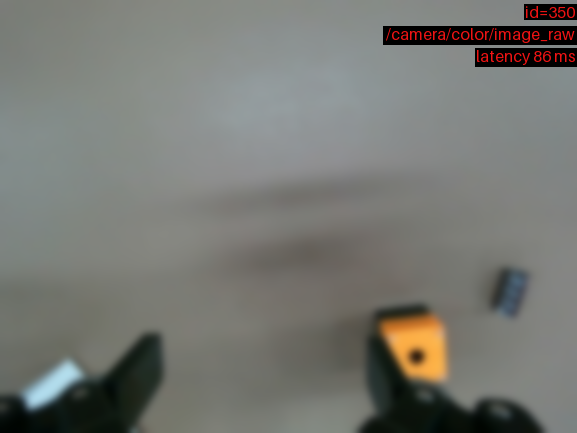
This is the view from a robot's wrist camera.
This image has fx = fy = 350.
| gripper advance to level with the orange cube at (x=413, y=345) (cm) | 25.8 |
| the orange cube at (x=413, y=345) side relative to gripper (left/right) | right |
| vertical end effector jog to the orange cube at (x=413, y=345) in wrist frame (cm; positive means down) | 13.2 |
